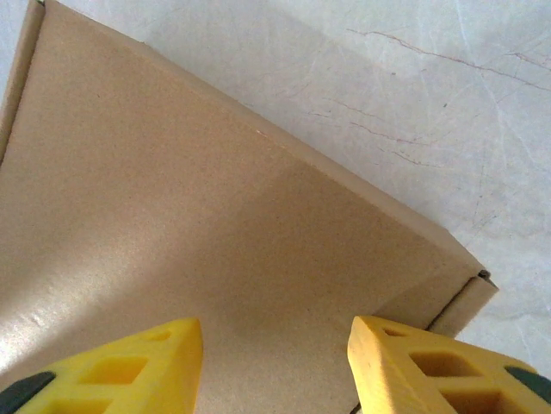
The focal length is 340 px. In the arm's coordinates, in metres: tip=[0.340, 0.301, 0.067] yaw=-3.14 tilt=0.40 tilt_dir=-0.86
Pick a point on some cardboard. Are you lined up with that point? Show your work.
Cardboard: at (157, 204)
Going straight down, the gripper lands at: (287, 314)
Offset right in the picture ≈ -0.044 m
Offset up in the picture ≈ 0.033 m
Picture right, in the arm's axes = (cos(yaw), sin(yaw)) = (cos(-3.14), sin(-3.14)) = (-1.000, -0.002)
Picture up, in the arm's axes = (-sin(yaw), cos(yaw)) = (0.002, -1.000)
Move = offset right × picture right + offset up × picture up = -0.044 × (-1.000, -0.002) + 0.033 × (0.002, -1.000) = (0.044, -0.033) m
Goal = tip + move = (0.340, 0.301) + (0.044, -0.033) = (0.384, 0.268) m
Distance to move = √(0.044² + (-0.033)²) = 0.055 m
Lined up (within 0.02 m)? 0.055 ≥ 0.02, so no
